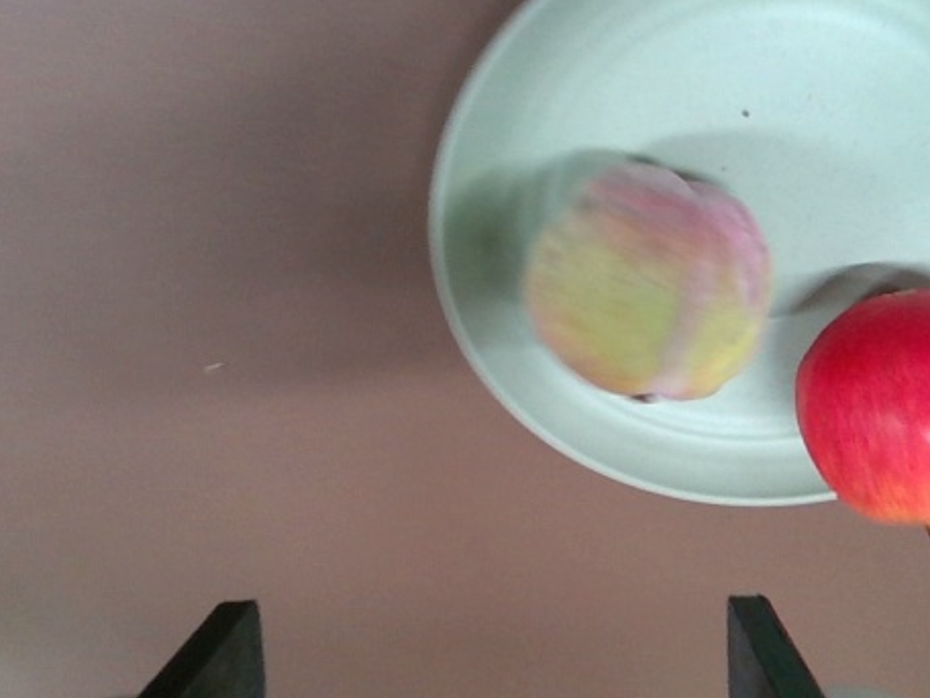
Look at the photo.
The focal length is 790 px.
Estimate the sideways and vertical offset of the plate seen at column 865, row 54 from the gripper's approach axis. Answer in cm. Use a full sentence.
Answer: To line the gripper up with the plate seen at column 865, row 54 in its own frame, it should move 11.0 centimeters to the right and 13.3 centimeters up.
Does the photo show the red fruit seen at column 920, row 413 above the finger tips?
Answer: Yes.
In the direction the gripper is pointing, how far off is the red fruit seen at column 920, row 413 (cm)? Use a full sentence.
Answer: Along where the gripper points, the separation between its tips and the red fruit seen at column 920, row 413 is 7.8 centimeters.
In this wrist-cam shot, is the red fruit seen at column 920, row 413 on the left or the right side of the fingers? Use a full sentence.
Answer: Relative to the gripper, the red fruit seen at column 920, row 413 is on the right.
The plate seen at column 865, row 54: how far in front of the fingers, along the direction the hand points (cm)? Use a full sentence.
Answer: The approach depth from the fingertips to the plate seen at column 865, row 54 is about 9.4 centimeters.
